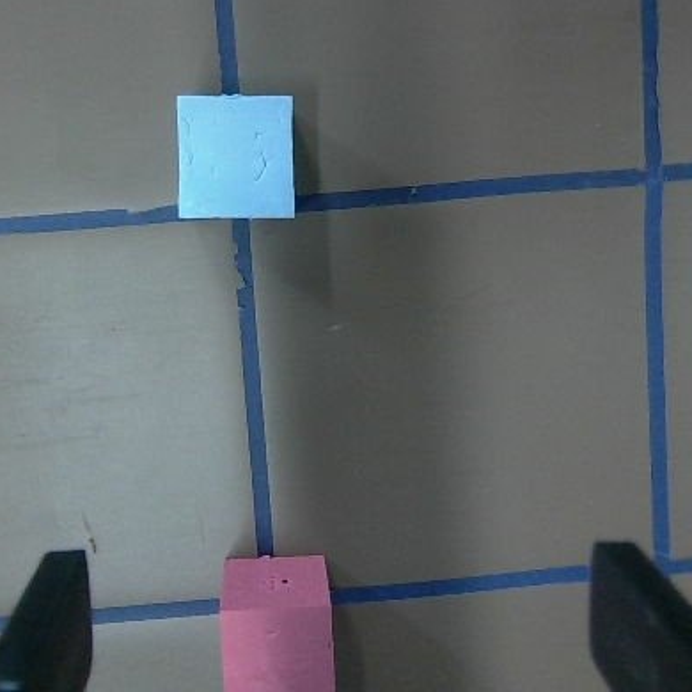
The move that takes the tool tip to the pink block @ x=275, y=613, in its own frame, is 12 millimetres left, 155 millimetres down and 261 millimetres forward.
